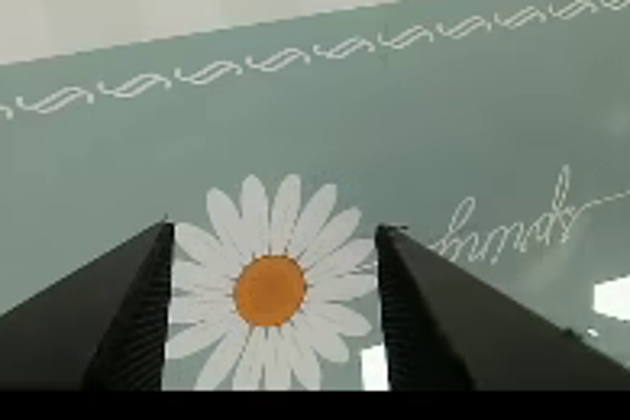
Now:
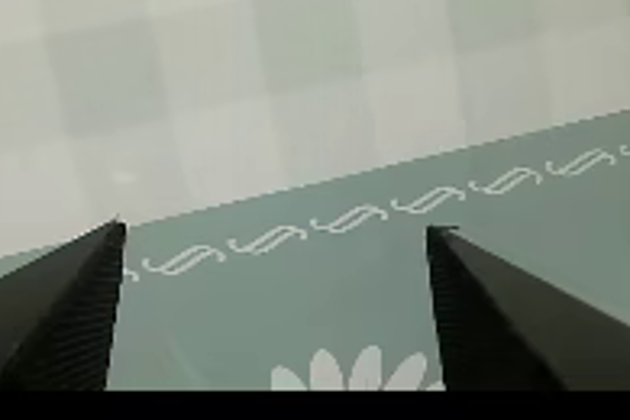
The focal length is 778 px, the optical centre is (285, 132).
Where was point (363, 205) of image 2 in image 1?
[289, 47]
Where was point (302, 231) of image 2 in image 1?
[237, 66]
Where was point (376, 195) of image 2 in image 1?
[300, 40]
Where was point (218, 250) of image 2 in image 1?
[164, 78]
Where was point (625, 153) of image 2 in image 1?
[499, 22]
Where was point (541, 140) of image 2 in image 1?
[434, 4]
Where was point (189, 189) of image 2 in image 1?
[141, 20]
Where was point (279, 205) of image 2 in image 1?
[219, 41]
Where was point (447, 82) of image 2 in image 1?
out of view
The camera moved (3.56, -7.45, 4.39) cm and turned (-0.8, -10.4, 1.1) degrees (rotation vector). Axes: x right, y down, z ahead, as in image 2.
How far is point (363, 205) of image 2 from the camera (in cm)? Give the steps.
Match in image 1: (289, 47)
Lens distortion: small
Corrected for the turn = (289, 47) rotated by (0.8, 10.4, -1.1) degrees = (430, 33)
Shift in y = 33 - 205 = -172 px
Pixels from centre = 33 - 132 = -99 px
Depth = (focal length · move down - pixels from centre · move ahead) / shift = (778 · (-7.45) - (-99) · 4.39) / (-172) = (-5796.1 - (-434.61)) / (-172) = -5361.49 / (-172) = 31.2 cm
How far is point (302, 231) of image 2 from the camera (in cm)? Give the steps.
Match in image 1: (237, 66)
Lens distortion: small
Corrected for the turn = (237, 66) rotated by (0.8, 10.4, -1.1) degrees = (377, 54)
Shift in y = 54 - 231 = -177 px
Pixels from centre = 54 - 132 = -78 px
Depth = (focal length · move down - pixels from centre · move ahead) / shift = (778 · (-7.45) - (-78) · 4.39) / (-177) = (-5796.1 - (-342.42)) / (-177) = -5453.68 / (-177) = 30.8 cm
